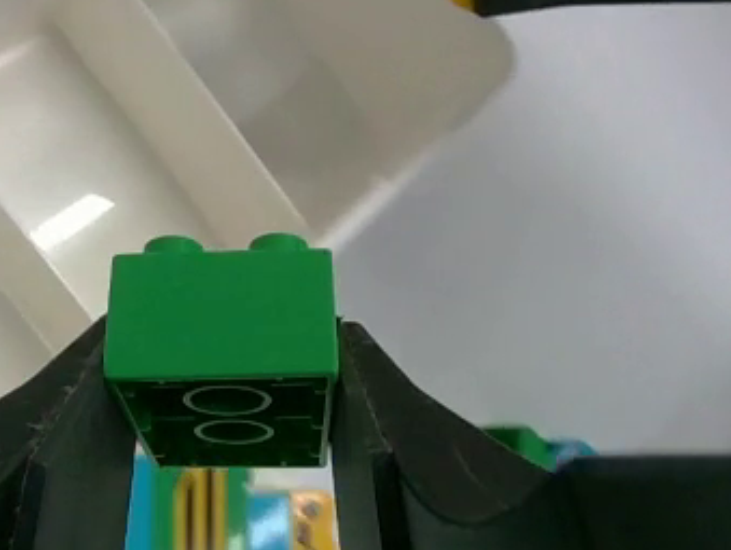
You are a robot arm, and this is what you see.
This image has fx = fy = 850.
Q1. depth from camera for point [374, 497]
A1. 8.2 centimeters

Q2. depth from camera for point [451, 229]
A2. 44.8 centimeters

Q3. depth from camera for point [156, 186]
A3. 35.1 centimeters

